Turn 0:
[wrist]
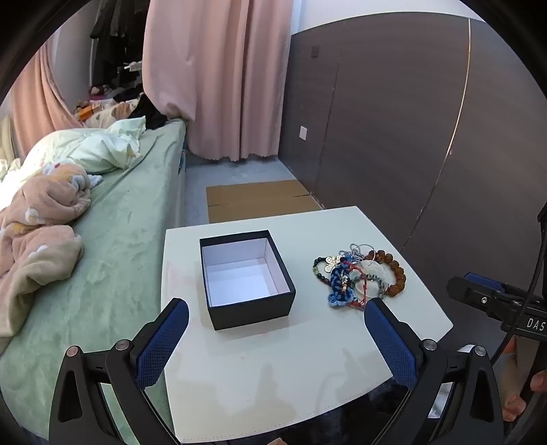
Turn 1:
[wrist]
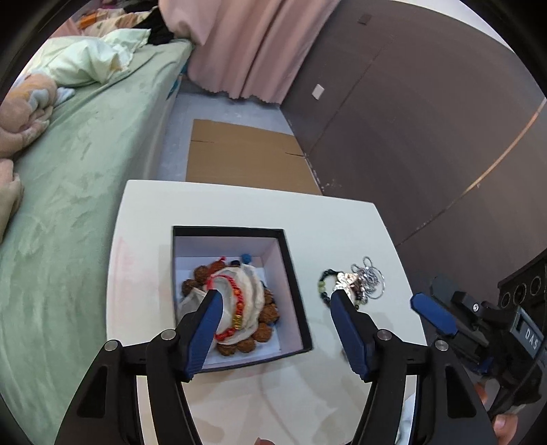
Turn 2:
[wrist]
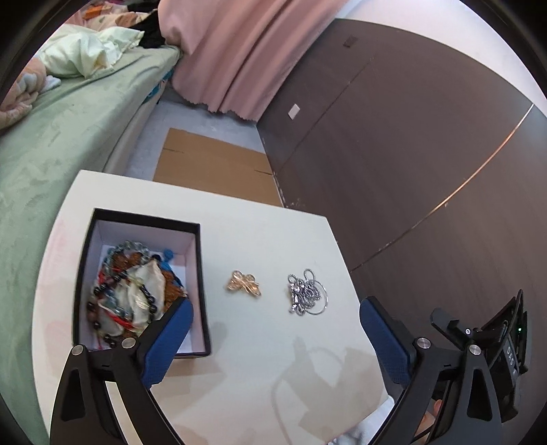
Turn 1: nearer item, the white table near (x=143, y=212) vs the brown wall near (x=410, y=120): the white table
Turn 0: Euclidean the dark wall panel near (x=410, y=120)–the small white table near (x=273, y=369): 840mm
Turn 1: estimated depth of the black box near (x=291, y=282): 183mm
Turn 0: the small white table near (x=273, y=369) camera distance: 213mm
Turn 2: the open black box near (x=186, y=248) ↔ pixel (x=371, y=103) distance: 900mm
